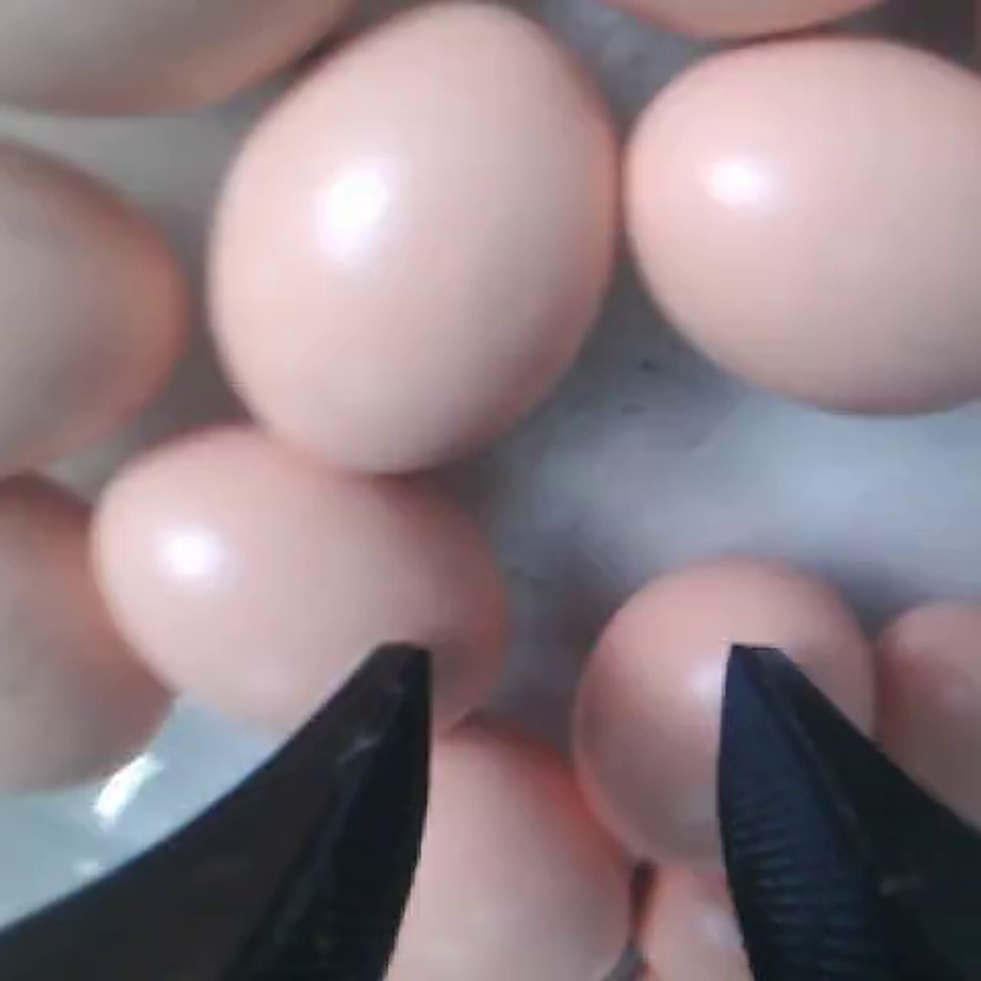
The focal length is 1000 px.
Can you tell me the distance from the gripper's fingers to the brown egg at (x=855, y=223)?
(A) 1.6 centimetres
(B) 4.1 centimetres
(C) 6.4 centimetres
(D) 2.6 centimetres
C
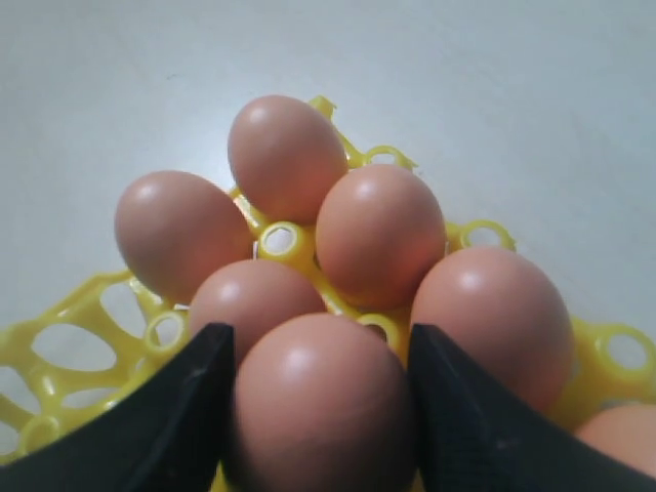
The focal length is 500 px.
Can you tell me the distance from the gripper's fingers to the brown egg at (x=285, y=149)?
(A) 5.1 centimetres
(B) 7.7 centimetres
B
